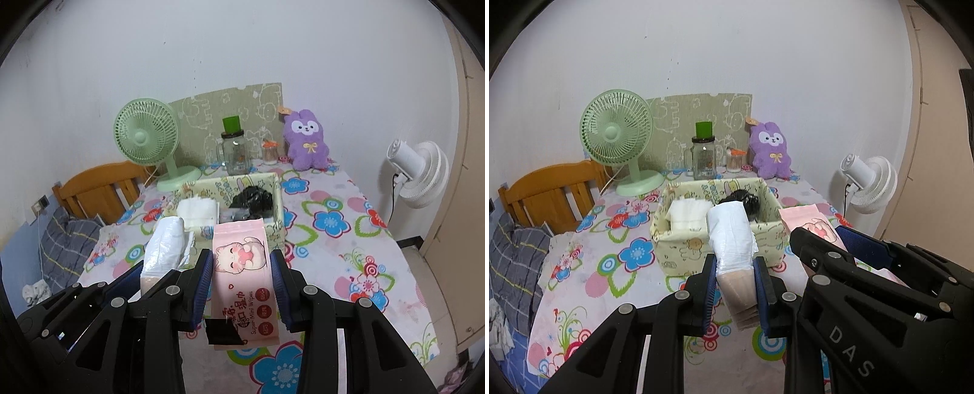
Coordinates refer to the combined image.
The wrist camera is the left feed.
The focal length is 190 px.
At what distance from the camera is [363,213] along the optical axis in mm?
348

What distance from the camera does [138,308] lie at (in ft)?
0.216

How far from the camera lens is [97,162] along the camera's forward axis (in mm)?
732

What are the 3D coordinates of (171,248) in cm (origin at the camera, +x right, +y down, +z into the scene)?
(-5.5, 3.2, 13.7)

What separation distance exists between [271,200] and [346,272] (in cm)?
18.7

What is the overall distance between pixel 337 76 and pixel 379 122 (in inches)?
10.09

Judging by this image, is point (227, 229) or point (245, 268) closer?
point (245, 268)

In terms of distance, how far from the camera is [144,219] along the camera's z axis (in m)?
0.479

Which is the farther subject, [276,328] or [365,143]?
[365,143]

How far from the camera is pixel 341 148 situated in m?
0.644

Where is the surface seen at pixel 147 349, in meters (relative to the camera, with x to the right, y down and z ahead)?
(-0.031, 0.047, 0.042)

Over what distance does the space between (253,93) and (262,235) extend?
603 millimetres

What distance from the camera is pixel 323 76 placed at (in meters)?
0.494

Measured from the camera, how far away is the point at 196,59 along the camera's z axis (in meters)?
0.491

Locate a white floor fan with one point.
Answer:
[418, 176]

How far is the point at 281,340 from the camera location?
0.622 ft

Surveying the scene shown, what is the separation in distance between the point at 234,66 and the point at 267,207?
1.699 feet

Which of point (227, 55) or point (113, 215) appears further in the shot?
point (113, 215)
